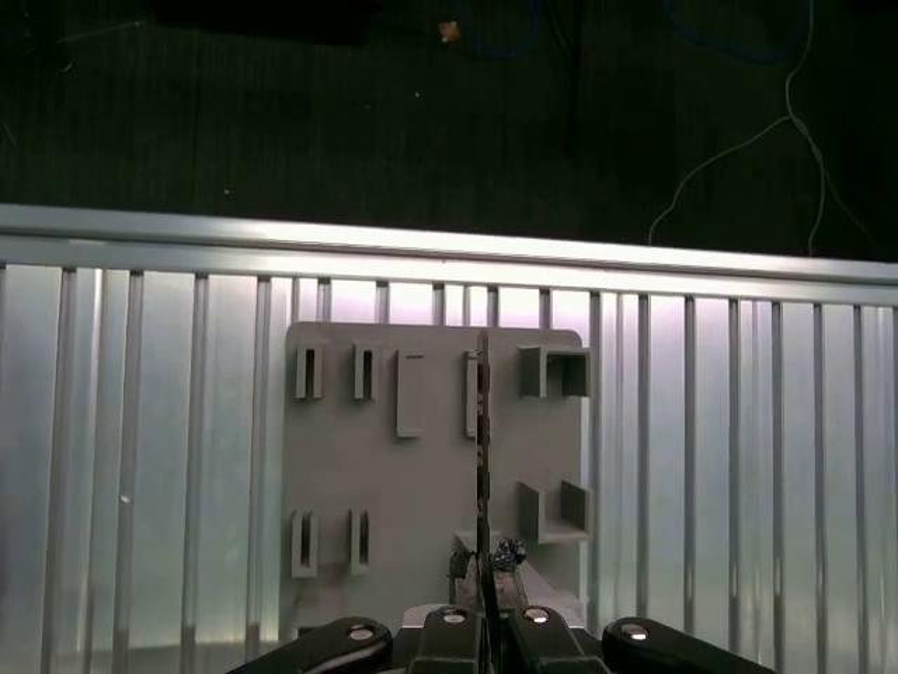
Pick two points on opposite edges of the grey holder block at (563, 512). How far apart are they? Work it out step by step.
Real size ~ 4.8 cm
Edge pixels: (518, 512), (590, 512)
Size in pixels = 590 - 518 = 72 px
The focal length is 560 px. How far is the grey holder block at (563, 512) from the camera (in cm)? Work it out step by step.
Depth = focal length * real size / size in pixels = 560 * 4.8 / 72 = 37.3 cm
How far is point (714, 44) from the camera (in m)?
1.392
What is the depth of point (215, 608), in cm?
35.6
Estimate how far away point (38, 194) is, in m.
1.073
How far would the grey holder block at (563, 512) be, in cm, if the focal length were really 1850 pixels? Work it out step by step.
Depth = focal length * real size / size in pixels = 1850 * 4.8 / 72 = 123.3 cm
